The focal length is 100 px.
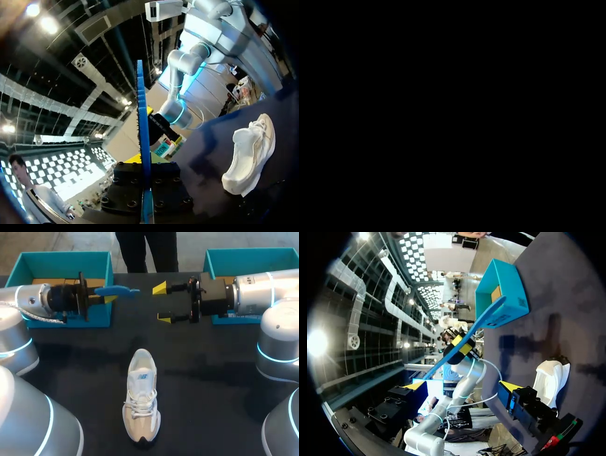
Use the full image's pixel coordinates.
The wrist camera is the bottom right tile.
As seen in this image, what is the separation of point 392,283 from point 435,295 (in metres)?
3.610

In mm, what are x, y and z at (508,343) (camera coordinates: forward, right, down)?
(520, 256, -17)

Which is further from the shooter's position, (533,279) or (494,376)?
(494,376)

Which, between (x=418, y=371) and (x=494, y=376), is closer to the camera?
(x=494, y=376)

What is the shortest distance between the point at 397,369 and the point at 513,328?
6.640m

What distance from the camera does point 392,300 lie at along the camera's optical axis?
4.121m

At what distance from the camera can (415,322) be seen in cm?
675.0

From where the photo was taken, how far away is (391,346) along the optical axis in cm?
480.2

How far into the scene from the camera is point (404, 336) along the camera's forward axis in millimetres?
6062

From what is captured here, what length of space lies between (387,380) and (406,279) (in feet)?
21.109

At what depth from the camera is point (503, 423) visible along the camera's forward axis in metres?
0.449

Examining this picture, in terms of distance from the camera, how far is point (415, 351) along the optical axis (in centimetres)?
718.5

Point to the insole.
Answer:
[470,332]

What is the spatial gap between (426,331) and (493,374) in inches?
302.57

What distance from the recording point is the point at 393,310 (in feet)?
13.651

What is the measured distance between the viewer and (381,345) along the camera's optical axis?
390.7 centimetres

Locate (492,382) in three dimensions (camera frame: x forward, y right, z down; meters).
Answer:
(0.690, 0.224, 0.271)

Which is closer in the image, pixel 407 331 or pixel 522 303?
pixel 522 303
